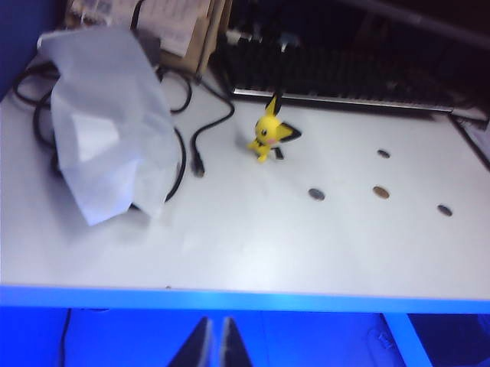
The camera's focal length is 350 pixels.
How far is the small yellow doll from the closed-fingertip point along each camera axis (x right, y down, z forward)? Report x, y, z in centimetres, measured from the fingertips. 3.2, -9.1, 28.0
Tell me the coordinates of the brass-coloured coin in the camera's frame of reference, where the axes are x right, y down, z forward, in centimetres. 15.9, 1.0, 42.4
